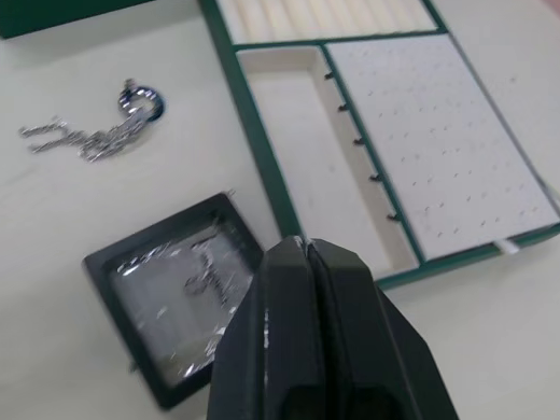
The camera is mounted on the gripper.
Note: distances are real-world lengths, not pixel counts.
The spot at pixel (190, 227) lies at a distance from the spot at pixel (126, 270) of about 33 millimetres.
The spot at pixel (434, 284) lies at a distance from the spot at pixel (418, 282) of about 10 millimetres.
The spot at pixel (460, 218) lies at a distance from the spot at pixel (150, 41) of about 199 millimetres.
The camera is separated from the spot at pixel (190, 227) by 190 millimetres.
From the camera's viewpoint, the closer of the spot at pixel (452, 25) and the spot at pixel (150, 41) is the spot at pixel (150, 41).
